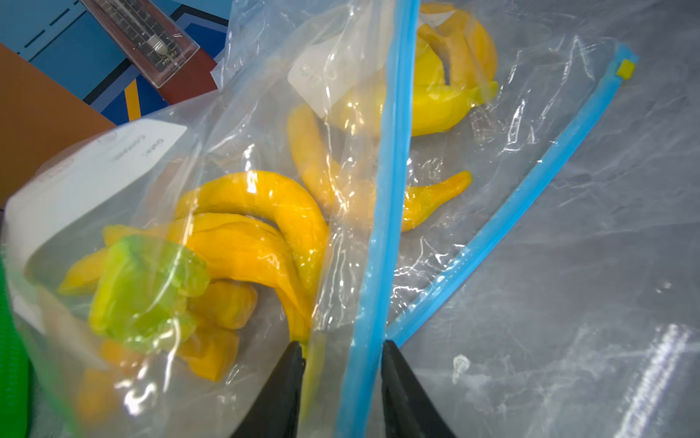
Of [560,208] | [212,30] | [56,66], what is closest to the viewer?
[560,208]

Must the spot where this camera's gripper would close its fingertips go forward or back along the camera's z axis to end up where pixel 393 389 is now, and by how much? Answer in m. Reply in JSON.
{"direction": "back", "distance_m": 0.021}

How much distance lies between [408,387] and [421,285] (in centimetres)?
9.4

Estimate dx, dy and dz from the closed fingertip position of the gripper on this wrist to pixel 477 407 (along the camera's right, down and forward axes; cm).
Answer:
(6.8, 4.1, 2.9)

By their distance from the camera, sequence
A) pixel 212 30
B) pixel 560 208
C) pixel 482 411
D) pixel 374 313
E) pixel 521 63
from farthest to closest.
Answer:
pixel 212 30, pixel 521 63, pixel 560 208, pixel 482 411, pixel 374 313

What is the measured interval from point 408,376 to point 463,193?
13.3 cm

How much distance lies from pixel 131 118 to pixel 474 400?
2.049 ft

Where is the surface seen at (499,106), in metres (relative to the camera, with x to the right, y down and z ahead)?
(0.124, -0.080, 0.194)

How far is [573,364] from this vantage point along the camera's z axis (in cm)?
11.8

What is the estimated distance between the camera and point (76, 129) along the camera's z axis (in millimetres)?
412

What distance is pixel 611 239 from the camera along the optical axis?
5.26 inches

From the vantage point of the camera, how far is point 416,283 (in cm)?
16.0

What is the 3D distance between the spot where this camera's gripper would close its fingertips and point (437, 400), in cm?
7.5

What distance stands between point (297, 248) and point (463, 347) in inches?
4.17

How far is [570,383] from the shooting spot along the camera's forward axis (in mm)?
116

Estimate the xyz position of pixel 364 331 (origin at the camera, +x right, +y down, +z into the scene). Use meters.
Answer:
(0.008, 0.041, 0.092)

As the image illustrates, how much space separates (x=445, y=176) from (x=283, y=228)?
0.409ft

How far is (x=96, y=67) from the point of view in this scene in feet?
1.323

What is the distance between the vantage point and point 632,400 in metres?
0.107

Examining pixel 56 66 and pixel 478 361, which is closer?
pixel 478 361

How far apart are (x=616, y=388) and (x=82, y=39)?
2.231 ft

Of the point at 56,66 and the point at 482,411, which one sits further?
the point at 56,66

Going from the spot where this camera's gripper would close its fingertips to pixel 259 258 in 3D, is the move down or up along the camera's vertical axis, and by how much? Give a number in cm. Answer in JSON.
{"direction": "up", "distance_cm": 2.9}

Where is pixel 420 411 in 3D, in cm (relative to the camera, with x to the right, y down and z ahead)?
(2.0, 4.7, 6.2)

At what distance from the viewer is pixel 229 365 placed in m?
0.148

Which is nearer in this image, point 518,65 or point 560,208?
point 560,208

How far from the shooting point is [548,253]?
0.141 m
